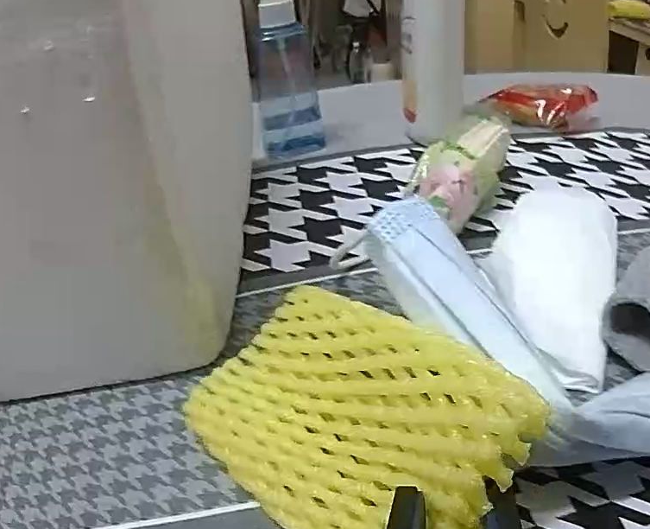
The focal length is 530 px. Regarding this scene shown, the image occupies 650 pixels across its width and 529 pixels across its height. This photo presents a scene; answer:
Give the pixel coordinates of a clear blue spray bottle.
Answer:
(283, 65)

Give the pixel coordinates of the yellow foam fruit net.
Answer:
(360, 418)

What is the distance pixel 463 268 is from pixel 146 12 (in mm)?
118

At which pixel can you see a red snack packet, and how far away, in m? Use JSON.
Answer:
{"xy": [542, 105], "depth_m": 0.344}

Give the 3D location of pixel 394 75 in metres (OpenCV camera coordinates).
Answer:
(0.327, -1.019, 2.722)

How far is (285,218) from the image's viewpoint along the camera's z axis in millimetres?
286

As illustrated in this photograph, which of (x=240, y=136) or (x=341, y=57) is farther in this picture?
(x=341, y=57)

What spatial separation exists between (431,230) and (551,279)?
0.068 metres

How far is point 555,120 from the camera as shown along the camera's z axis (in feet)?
1.103

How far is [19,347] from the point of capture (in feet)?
0.607

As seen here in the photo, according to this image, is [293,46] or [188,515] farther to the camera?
[293,46]

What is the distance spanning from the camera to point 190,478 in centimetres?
15.9

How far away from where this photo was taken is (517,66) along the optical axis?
1349 mm

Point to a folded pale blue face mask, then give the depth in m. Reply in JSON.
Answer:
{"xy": [447, 299], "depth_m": 0.138}

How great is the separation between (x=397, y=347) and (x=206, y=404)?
0.069 metres

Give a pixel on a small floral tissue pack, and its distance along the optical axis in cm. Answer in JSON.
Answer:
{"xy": [461, 168], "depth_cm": 23.0}

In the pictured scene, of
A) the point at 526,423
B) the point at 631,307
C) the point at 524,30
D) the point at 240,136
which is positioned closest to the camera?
the point at 526,423

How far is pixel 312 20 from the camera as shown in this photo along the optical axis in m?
3.309

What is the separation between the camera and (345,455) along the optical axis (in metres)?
0.132

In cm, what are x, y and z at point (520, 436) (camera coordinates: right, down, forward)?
(4.3, 3.8, 10.9)

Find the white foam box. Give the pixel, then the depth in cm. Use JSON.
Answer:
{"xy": [33, 151], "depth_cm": 14.2}

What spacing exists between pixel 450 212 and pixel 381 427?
118 mm

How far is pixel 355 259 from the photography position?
9.60 inches
